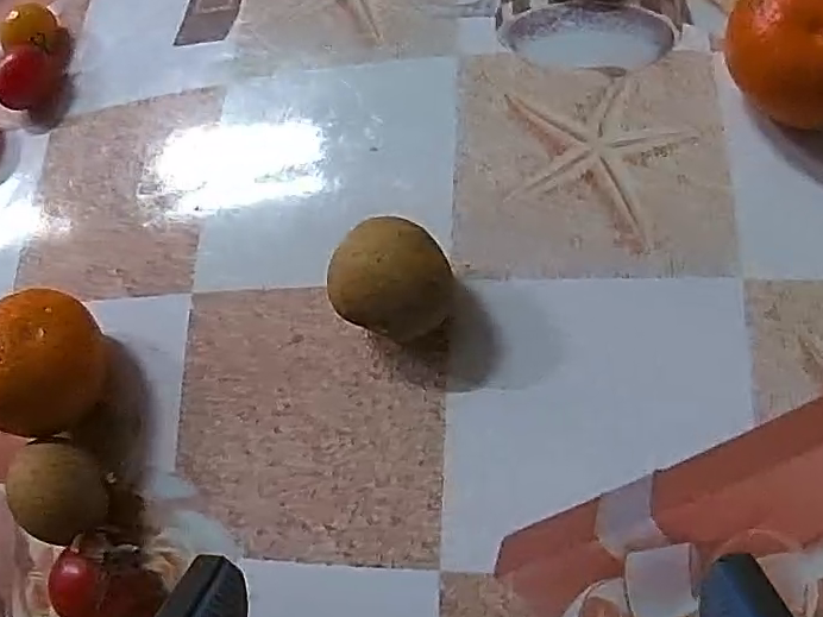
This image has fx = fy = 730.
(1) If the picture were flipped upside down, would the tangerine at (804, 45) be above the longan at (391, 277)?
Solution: no
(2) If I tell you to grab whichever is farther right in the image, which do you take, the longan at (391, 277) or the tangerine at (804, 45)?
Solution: the tangerine
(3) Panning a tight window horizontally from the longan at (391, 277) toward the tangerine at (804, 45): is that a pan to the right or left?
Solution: right
